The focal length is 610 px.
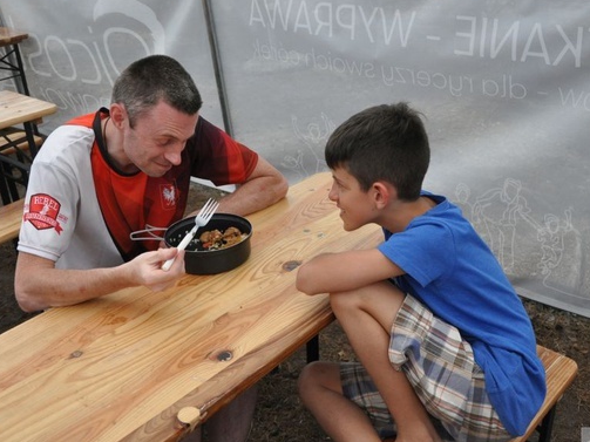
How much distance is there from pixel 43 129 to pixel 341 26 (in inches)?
132

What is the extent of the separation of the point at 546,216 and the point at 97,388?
213cm

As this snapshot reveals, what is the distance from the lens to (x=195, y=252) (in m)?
1.57

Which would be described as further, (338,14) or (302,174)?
(302,174)

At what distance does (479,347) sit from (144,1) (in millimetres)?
3230

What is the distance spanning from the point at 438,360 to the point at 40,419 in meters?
0.81

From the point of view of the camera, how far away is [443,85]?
2.73 metres

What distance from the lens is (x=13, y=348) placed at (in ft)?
4.40

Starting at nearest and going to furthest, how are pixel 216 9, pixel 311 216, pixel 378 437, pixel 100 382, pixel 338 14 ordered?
pixel 100 382, pixel 378 437, pixel 311 216, pixel 338 14, pixel 216 9

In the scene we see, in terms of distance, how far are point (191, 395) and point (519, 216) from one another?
2.03 metres

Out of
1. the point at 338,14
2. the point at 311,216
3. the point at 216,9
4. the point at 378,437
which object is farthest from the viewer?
the point at 216,9

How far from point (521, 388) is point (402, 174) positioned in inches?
22.2

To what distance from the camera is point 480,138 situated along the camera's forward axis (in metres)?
2.77

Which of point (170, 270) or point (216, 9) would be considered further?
point (216, 9)

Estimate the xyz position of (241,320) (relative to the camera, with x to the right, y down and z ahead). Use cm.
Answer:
(-12, 23, 142)

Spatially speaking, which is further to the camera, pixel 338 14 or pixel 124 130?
pixel 338 14

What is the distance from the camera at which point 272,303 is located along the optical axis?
4.85 feet

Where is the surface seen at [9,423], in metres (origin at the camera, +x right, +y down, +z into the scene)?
(-0.52, 0.37, 1.14)

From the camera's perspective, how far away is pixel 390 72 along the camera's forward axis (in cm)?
290

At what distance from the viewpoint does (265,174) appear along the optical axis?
2.07 metres

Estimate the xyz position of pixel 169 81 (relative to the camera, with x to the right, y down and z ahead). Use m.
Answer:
(-0.34, -0.37, 1.64)

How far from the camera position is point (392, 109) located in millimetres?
1511

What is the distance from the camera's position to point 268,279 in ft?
5.18
